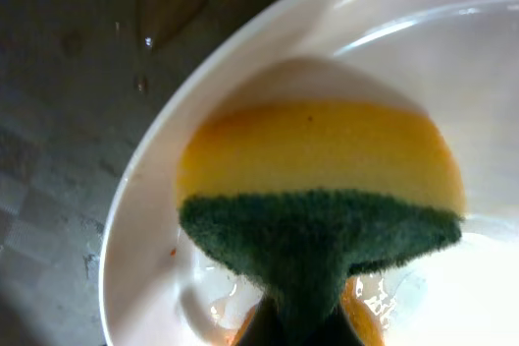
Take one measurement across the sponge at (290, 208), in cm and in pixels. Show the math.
Physical size ≈ 6.0 cm
Edge pixels: (214, 258), (428, 119)
Apparent size = √((428 - 214)² + (258 - 119)²) = 255 px
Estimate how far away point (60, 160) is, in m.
0.081
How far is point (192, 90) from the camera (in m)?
0.069
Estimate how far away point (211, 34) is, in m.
0.068
